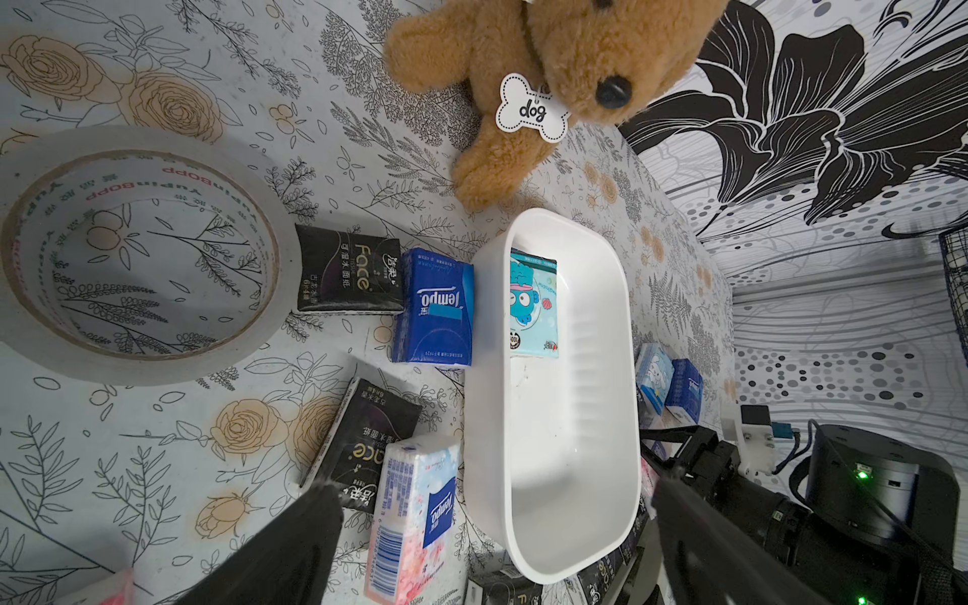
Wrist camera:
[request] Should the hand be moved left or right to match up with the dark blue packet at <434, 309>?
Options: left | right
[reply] left
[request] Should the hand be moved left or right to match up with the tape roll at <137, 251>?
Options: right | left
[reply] left
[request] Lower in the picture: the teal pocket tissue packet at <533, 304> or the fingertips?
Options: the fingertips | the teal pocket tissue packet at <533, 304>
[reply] the fingertips
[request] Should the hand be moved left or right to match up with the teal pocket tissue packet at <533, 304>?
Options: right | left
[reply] right
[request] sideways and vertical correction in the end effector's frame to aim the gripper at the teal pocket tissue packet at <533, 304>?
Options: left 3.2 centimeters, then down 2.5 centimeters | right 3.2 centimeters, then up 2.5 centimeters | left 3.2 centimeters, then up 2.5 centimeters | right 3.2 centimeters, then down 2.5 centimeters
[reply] right 3.2 centimeters, then down 2.5 centimeters
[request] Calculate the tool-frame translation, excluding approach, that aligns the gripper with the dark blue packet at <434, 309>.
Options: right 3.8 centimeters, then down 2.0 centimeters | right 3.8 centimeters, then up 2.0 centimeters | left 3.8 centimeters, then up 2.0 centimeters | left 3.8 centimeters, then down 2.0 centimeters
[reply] left 3.8 centimeters, then down 2.0 centimeters
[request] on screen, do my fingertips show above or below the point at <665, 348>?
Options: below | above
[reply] below
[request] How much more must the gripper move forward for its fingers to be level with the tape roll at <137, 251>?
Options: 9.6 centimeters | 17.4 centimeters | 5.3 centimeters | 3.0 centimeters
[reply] 9.6 centimeters
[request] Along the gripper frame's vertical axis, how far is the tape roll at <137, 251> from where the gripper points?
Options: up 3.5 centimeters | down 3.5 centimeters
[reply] up 3.5 centimeters
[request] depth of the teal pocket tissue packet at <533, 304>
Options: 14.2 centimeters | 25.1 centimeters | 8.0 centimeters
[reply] 25.1 centimeters
